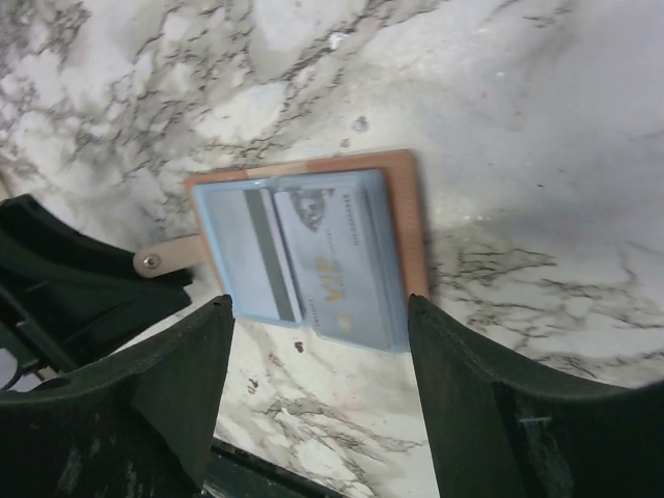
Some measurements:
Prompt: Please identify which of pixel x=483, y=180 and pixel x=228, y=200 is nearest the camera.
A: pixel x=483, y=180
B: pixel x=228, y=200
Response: A

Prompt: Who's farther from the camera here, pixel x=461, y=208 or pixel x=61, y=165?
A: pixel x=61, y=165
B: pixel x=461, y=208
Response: A

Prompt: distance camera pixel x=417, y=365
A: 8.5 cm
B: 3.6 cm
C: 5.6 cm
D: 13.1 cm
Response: D

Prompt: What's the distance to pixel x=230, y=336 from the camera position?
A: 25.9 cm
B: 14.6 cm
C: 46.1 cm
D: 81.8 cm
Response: B

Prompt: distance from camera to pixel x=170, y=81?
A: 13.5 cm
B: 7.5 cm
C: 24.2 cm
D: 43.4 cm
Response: C

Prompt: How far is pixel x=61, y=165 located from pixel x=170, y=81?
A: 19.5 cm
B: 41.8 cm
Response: A

